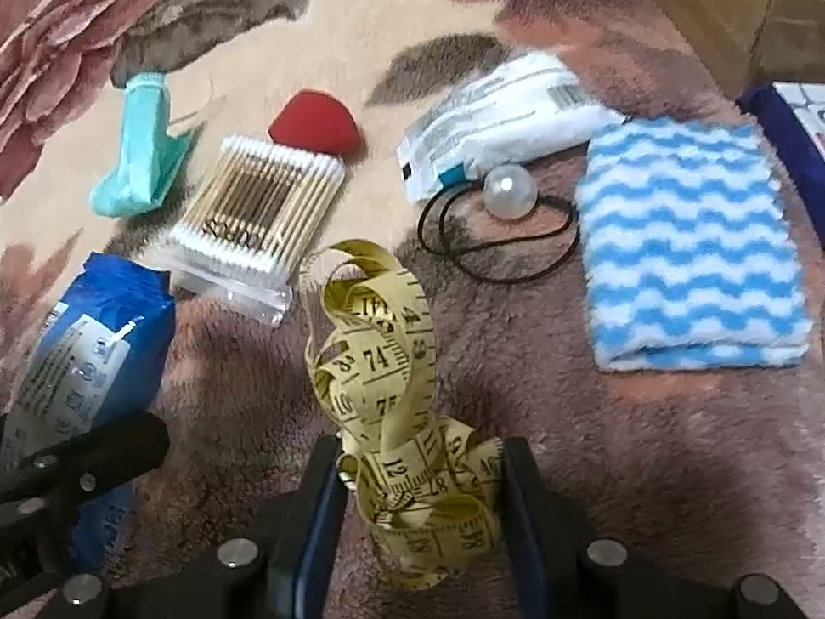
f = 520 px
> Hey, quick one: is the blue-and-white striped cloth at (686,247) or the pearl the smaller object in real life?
the pearl
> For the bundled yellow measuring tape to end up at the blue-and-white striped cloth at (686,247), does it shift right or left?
right
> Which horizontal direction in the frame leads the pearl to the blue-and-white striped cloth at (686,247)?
right
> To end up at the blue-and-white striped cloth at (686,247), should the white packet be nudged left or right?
right
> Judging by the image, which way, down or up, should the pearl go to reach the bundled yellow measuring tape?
down
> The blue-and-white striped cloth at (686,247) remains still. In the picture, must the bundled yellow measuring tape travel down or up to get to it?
up
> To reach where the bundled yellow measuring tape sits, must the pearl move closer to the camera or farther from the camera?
closer
